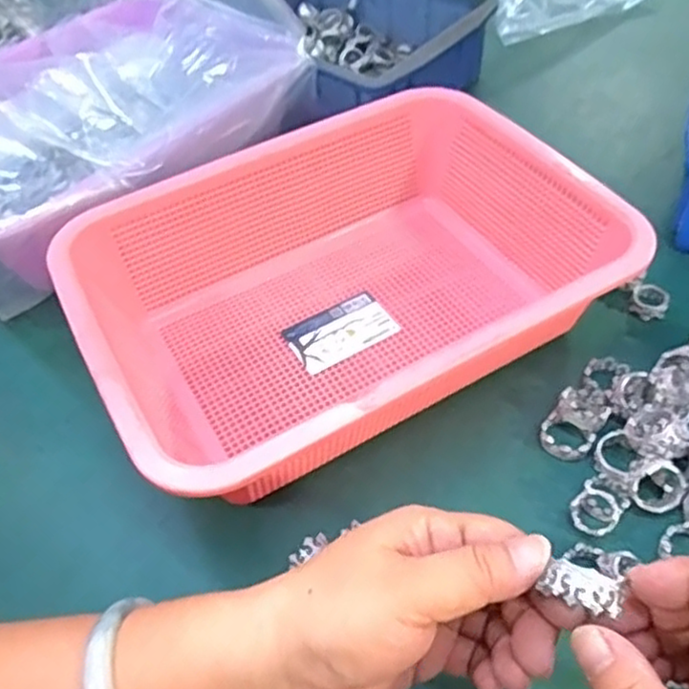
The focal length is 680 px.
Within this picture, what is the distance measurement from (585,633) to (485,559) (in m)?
0.039

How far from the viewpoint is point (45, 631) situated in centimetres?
26.3

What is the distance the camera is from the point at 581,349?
42.6cm

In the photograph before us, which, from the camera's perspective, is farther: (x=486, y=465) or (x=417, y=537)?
(x=486, y=465)

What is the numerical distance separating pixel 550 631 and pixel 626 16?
0.643 m

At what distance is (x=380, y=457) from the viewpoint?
385 millimetres

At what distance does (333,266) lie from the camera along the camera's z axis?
48.5cm

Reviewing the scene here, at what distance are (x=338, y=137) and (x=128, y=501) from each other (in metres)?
0.274

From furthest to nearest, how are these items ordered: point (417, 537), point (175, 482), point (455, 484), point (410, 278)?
1. point (410, 278)
2. point (455, 484)
3. point (175, 482)
4. point (417, 537)

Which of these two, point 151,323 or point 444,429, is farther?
point 151,323

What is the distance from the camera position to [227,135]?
50.2 centimetres

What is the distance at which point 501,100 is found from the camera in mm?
626

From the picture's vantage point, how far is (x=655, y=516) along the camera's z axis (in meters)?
0.346

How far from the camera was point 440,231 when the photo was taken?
0.505m

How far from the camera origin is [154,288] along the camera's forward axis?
0.454m

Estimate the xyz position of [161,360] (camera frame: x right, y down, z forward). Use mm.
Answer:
(-115, 10, 428)

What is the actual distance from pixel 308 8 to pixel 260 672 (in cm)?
64.3

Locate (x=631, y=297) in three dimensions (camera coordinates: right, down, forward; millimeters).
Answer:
(185, -30, 438)

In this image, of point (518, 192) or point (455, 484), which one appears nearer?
point (455, 484)

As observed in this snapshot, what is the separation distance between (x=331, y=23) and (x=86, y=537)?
1.710 feet

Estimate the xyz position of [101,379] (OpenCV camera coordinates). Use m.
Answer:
(-0.117, 0.017, 0.329)

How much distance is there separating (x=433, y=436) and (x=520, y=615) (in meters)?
0.144

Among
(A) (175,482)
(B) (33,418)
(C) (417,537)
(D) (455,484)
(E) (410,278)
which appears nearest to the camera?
(C) (417,537)
